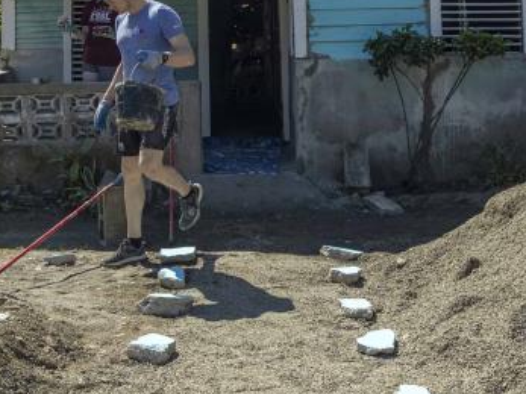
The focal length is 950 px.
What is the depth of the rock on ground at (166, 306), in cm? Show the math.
Endpoints: (139, 302), (192, 307)
Physical size: about 29.2 cm
Size in pixels = sqrt((192 - 139)^2 + (307 - 302)^2) = 53 px
Distance from the camera = focal length * physical size / size in pixels = 950 * 29.2 / 53 = 523.4 cm
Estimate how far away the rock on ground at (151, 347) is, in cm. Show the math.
Endpoints: (126, 347), (177, 350)
Physical size: about 23.9 cm
Size in pixels = sqrt((177 - 126)^2 + (350 - 347)^2) = 51 px
Distance from the camera = focal length * physical size / size in pixels = 950 * 23.9 / 51 = 445.2 cm
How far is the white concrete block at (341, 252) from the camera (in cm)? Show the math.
Endpoints: (319, 250), (363, 256)
Physical size: about 31.4 cm
Size in pixels = sqrt((363 - 319)^2 + (256 - 250)^2) = 44 px
Distance from the camera = focal length * physical size / size in pixels = 950 * 31.4 / 44 = 678.0 cm
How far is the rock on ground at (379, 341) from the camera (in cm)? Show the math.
Endpoints: (356, 342), (397, 342)
Physical size: about 20.0 cm
Size in pixels = 397 - 356 = 41 px
Distance from the camera = focal length * physical size / size in pixels = 950 * 20.0 / 41 = 463.4 cm
